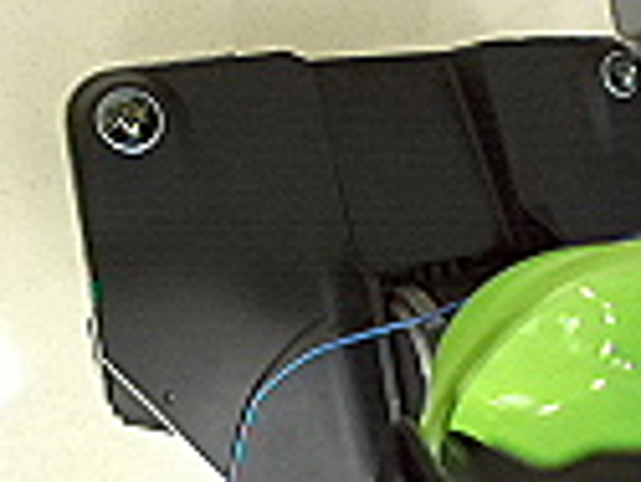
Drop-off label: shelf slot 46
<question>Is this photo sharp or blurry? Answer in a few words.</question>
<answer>Blurry, with soft detail.</answer>
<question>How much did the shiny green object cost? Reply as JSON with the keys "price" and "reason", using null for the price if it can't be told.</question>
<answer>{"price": null, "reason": "The photo does not show what the object cost."}</answer>
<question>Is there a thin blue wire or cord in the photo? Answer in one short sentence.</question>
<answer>Yes, a thin blue wire or cord curves across the dark part.</answer>
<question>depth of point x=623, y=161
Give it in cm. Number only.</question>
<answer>52.4</answer>
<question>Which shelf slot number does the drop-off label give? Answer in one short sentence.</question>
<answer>The label gives shelf slot 46.</answer>
